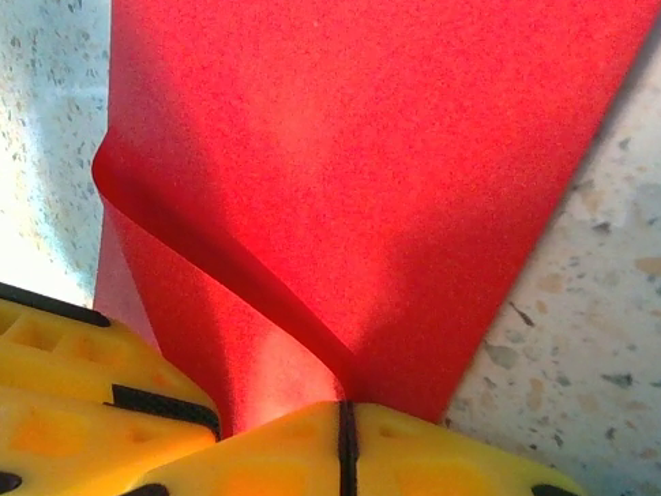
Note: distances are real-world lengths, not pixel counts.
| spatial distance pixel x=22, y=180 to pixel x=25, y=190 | 0.3 cm. |
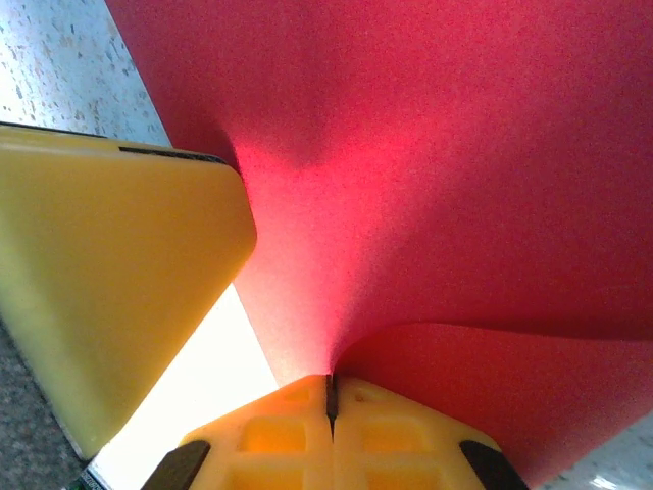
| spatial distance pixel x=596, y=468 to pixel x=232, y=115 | 8.9 cm. |
